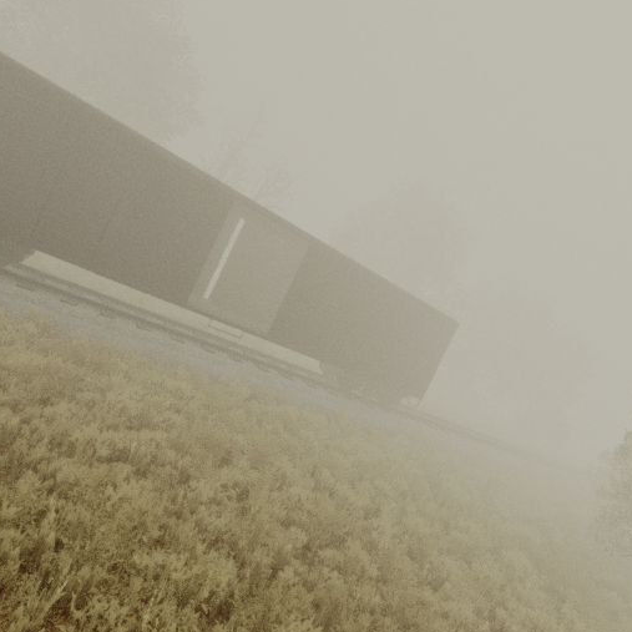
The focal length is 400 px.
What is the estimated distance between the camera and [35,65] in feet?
85.3

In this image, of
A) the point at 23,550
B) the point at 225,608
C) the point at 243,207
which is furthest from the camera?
the point at 243,207

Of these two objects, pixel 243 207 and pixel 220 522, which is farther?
pixel 243 207

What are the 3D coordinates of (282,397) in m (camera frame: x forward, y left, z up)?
(12.81, 1.06, -2.61)

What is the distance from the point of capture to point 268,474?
7158mm

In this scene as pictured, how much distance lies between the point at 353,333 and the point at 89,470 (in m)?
10.5

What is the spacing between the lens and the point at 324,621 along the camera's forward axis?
4618mm

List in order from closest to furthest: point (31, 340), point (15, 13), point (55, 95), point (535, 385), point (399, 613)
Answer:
1. point (399, 613)
2. point (31, 340)
3. point (55, 95)
4. point (15, 13)
5. point (535, 385)

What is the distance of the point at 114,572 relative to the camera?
435 cm

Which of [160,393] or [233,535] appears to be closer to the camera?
[233,535]

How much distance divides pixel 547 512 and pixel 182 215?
52.7ft

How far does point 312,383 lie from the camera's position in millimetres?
15451

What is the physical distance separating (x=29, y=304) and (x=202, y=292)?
5.98m

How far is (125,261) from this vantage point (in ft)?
35.4

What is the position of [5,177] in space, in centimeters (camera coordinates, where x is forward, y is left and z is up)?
(937, 706, 315)

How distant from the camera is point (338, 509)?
6.92 metres

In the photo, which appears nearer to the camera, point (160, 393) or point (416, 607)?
point (416, 607)

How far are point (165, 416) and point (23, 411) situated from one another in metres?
2.30

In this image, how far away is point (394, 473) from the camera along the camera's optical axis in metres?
10.7

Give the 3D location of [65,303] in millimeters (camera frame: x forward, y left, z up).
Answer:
(10892, 6680, 326)

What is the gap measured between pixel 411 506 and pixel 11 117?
12407 millimetres

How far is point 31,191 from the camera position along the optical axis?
963 centimetres
